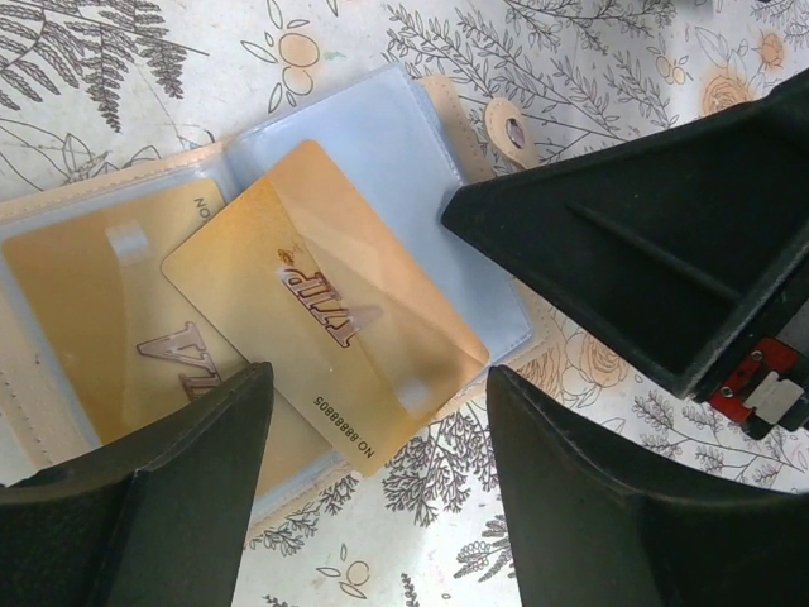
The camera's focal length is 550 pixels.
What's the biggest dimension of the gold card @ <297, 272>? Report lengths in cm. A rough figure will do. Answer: Approximately 8 centimeters.
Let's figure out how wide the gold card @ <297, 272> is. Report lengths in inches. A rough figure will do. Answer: Approximately 2 inches.
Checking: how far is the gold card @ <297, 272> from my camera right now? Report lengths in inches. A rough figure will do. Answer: Approximately 6 inches.
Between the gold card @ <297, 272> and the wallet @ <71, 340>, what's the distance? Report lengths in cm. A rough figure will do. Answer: Approximately 6 centimeters.
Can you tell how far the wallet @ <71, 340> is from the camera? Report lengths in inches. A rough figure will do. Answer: Approximately 5 inches.
